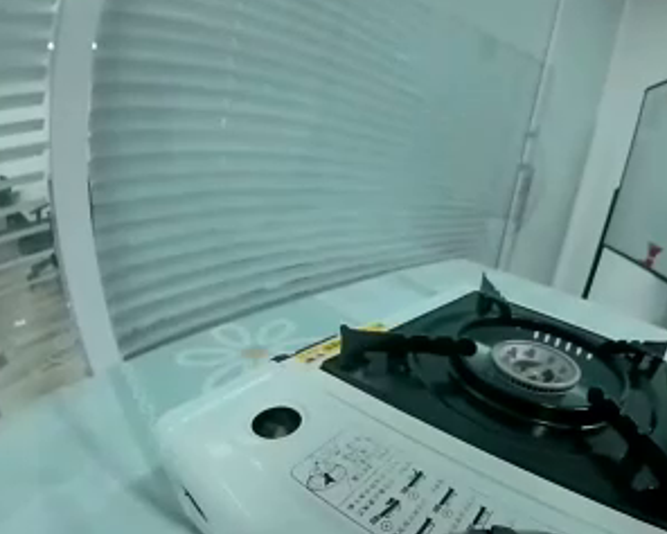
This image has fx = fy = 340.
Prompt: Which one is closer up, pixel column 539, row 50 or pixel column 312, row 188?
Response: Of pixel column 312, row 188 and pixel column 539, row 50, the one nearer the lens is pixel column 312, row 188.

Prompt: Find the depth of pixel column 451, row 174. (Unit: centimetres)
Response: Relative to the camera, pixel column 451, row 174 sits at a depth of 77.2 centimetres.

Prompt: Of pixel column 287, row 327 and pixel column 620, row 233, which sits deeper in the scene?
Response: Out of pixel column 287, row 327 and pixel column 620, row 233, the one further from the camera is pixel column 620, row 233.

